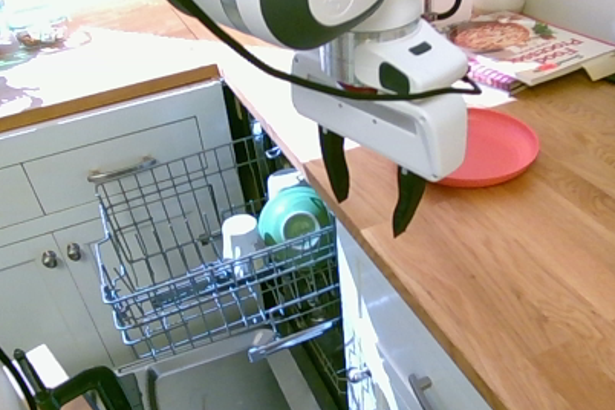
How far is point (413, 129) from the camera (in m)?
0.518
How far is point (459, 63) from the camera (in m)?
0.490
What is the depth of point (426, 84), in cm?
47.0
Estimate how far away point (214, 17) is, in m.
0.458
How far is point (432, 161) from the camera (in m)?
0.517
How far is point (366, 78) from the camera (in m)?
0.501
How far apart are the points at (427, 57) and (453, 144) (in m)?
0.077
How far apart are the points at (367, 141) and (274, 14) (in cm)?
19.8
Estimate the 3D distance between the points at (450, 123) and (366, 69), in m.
0.084
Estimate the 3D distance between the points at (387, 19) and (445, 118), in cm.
9.3
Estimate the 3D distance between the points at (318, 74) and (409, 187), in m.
0.141
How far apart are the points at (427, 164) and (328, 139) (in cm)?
14.2
